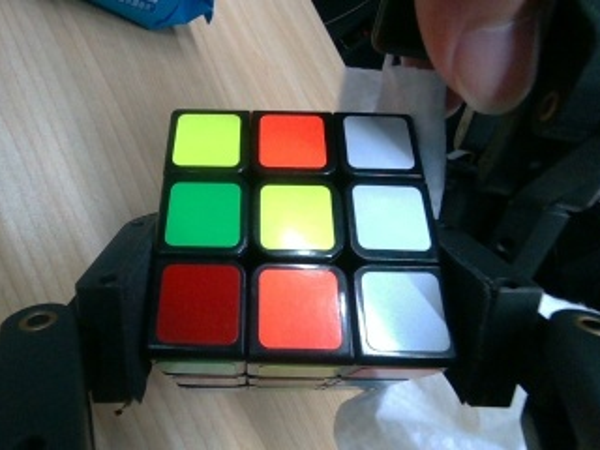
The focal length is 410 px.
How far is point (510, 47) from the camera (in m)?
0.06
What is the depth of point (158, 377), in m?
0.15
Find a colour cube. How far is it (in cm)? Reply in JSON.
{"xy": [299, 233], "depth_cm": 7.2}
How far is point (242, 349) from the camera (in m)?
0.06
